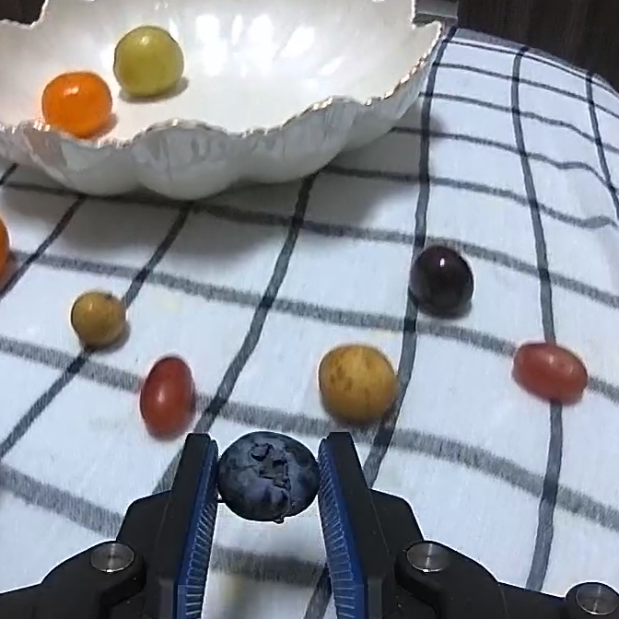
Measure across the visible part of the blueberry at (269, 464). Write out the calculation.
Physical size ~ 1.8 cm
Endpoints: (261, 521), (274, 433)
Size in the image = sqrt((274 - 261)**2 + (521 - 433)**2) = 89 px
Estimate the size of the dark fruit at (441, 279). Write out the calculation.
Physical size ~ 2.8 cm
Endpoints: (441, 245), (441, 315)
Size in the image = 315 - 245 = 70 px
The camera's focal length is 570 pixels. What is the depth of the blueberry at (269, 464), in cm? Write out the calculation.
Distance from the camera = focal length * physical size / size in the image = 570 * 1.8 / 89 = 11.5 cm
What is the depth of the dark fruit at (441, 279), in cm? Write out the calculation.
Distance from the camera = focal length * physical size / size in the image = 570 * 2.8 / 70 = 22.8 cm
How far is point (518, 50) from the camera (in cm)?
41.5
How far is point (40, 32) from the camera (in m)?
0.349
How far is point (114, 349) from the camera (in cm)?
22.0
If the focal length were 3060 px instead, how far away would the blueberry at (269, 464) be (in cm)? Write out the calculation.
Distance from the camera = focal length * physical size / size in the image = 3060 * 1.8 / 89 = 61.9 cm
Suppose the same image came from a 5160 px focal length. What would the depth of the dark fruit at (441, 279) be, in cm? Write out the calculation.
Distance from the camera = focal length * physical size / size in the image = 5160 * 2.8 / 70 = 206.4 cm
